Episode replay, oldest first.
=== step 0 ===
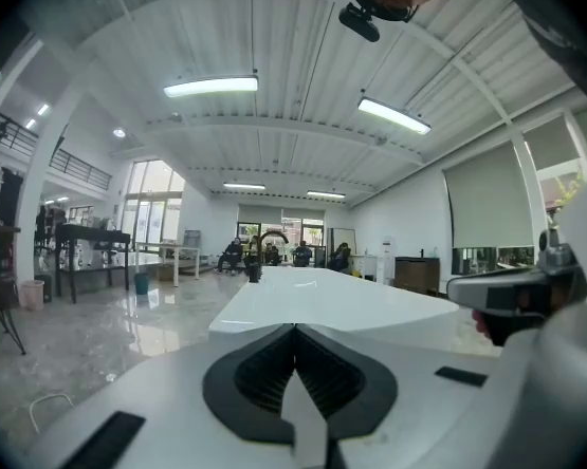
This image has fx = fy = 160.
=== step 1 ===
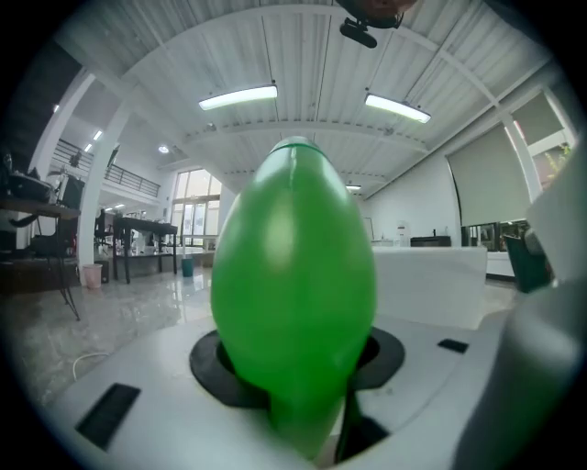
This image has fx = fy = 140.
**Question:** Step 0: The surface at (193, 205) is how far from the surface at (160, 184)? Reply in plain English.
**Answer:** The surface at (193, 205) lies at a distance from the surface at (160, 184) of about 2.39 m.

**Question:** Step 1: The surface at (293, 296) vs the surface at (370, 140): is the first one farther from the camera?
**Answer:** Nope

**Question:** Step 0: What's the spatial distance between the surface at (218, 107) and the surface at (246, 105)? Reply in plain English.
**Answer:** Going straight from the surface at (218, 107) to the surface at (246, 105) covers 0.50 m.

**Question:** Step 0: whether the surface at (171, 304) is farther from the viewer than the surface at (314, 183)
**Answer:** Nope

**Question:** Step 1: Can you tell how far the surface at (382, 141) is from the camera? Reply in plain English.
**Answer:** Looking through the camera, the surface at (382, 141) is about 2.66 m away.

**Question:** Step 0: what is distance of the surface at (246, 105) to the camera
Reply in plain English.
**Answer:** The surface at (246, 105) sits 2.20 m from the camera.

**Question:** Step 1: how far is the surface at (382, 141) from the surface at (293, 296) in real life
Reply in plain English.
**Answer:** The vector from the surface at (293, 296) to the surface at (382, 141) has a length of 4.05 m.

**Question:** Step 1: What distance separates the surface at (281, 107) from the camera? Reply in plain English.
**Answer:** The scene depth at the surface at (281, 107) is 2.04 m.

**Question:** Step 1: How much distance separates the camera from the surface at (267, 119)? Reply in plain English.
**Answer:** The range from the camera to the surface at (267, 119) is 2.33 m.

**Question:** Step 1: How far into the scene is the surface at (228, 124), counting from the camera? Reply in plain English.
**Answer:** The surface at (228, 124) has a depth from the camera of 2.34 m.

